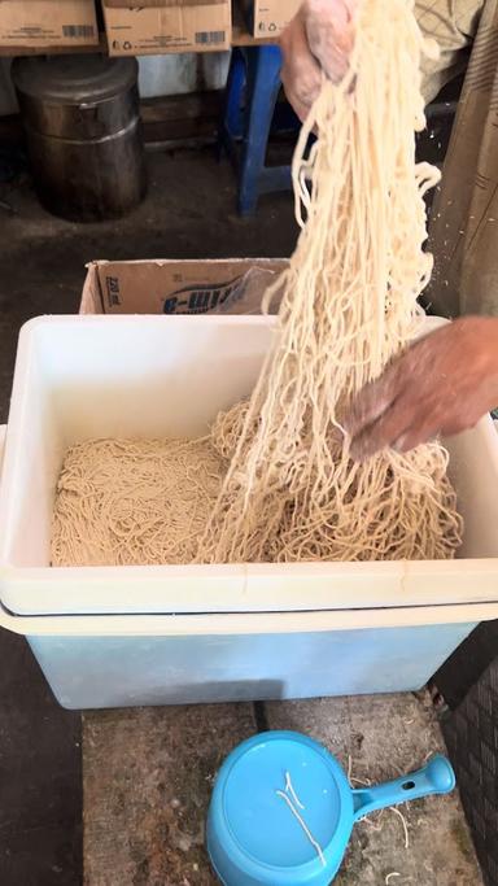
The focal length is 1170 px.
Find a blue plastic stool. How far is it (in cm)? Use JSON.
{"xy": [254, 122], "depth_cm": 283.2}
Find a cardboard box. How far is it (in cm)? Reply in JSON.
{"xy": [179, 287], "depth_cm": 209.4}
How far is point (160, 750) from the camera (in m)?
1.606
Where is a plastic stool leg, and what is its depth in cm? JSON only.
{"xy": [258, 119], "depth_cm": 282.6}
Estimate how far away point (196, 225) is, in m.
3.047
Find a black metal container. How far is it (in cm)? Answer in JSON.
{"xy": [83, 134], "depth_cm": 279.2}
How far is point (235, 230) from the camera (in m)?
3.040
